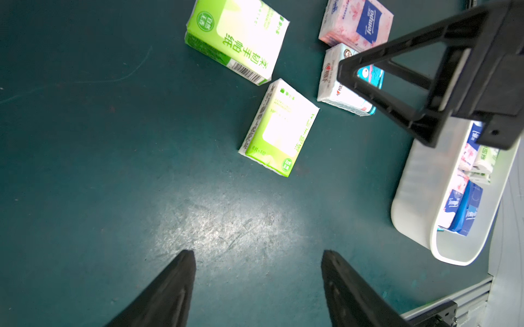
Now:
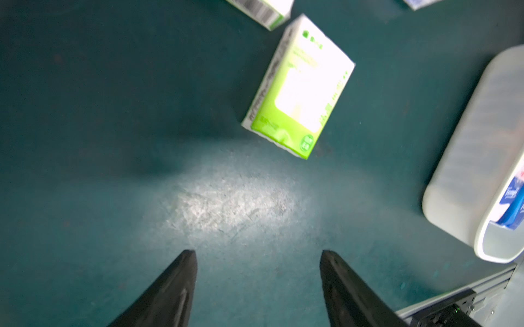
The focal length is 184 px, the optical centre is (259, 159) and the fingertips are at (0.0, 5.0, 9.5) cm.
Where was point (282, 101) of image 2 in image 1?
[267, 135]
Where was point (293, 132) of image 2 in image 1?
[276, 157]
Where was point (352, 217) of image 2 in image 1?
[331, 227]
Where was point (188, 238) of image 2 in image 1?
[194, 244]
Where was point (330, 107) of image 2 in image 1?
[303, 138]
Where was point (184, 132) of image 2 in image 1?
[195, 157]
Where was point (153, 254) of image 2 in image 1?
[164, 258]
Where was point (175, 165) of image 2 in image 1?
[187, 183]
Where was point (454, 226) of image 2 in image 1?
[415, 233]
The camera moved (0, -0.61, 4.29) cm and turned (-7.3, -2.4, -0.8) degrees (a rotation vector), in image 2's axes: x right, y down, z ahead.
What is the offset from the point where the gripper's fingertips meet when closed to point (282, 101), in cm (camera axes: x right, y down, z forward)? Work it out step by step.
In image 1: (267, 135)
Lens distortion: small, but non-square pixels can throw off triangulation
Estimated depth ≈ 11.7 cm
Right of the camera ≈ 1.4 cm
Down from the camera ≈ -3.5 cm
From the fingertips = (right, down, depth) − fingertips = (1.4, -3.5, 11.7) − (0.0, 5.0, 9.5) = (1.4, -8.5, 2.2) cm
Between the fingers? no
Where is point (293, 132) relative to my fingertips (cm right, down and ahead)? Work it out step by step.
In image 1: (276, 157)
Lens distortion: small
Without the rotation = (276, 157) rotated by (7.3, 2.4, 0.8) degrees = (284, 134)
Disparity in x = 284 − 293 = -9 px, too small to triangulate
Estimated depth ≈ 12.5 cm
Right of the camera = (x − centre x) × depth ÷ focal length = (293 − 259) × 12.5 ÷ 184 = 2.3 cm
Down from the camera = (y − centre y) × depth ÷ focal length = (132 − 159) × 12.5 ÷ 184 = -1.8 cm
From the fingertips = (right, down, depth) − fingertips = (2.3, -1.8, 12.5) − (0.0, 5.0, 9.5) = (2.3, -6.8, 3.0) cm
Between the fingers? no
